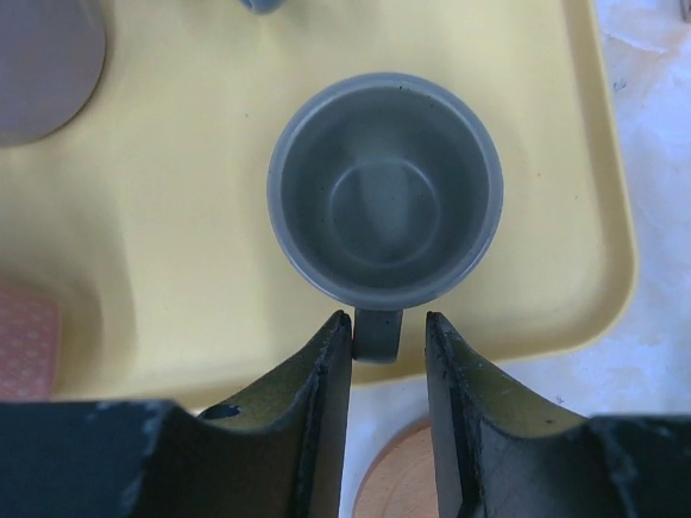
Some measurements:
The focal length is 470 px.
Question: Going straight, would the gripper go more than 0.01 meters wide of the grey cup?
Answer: Yes.

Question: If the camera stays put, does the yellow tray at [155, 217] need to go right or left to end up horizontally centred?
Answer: right

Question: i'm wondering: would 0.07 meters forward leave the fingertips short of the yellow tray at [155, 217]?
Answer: No.

